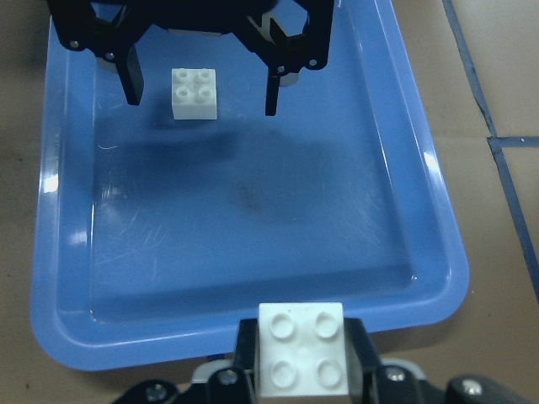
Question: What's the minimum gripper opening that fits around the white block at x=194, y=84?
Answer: 3.1 centimeters

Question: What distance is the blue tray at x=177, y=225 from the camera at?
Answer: 27.0 centimeters

